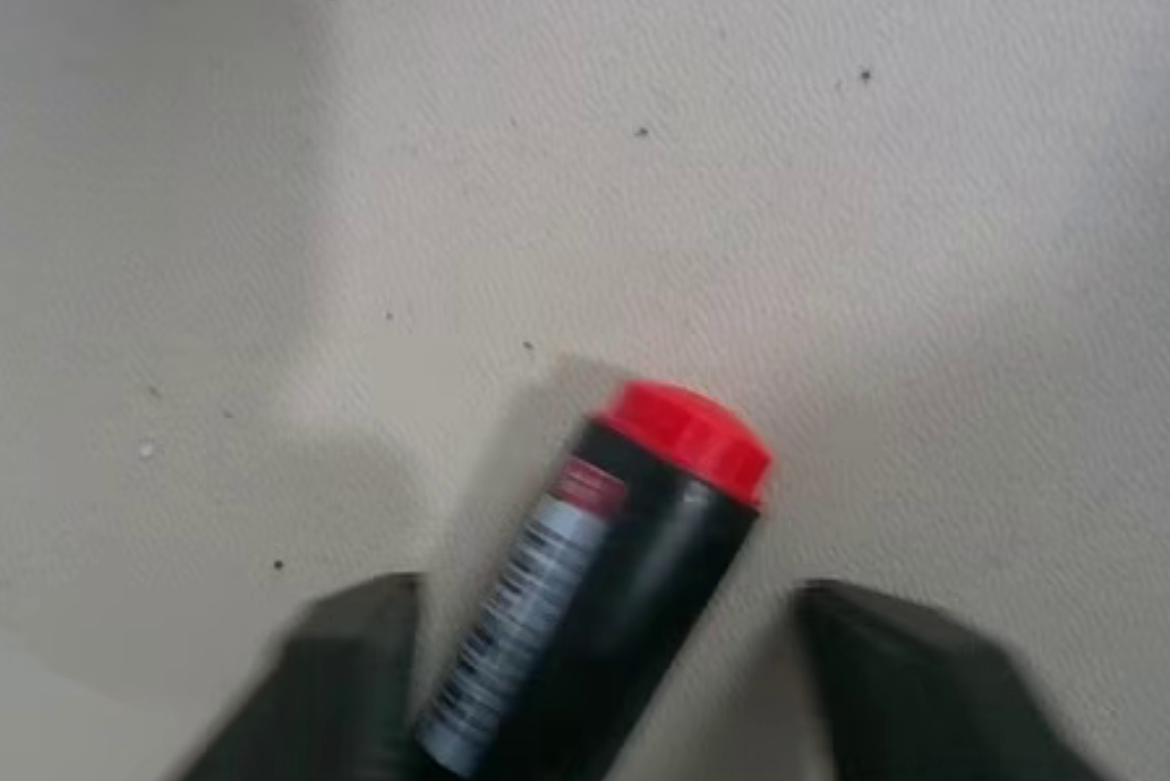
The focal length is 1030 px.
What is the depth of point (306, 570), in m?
0.107
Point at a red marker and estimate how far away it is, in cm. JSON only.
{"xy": [688, 434], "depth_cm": 8.7}
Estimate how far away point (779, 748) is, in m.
0.102
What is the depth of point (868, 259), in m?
0.096
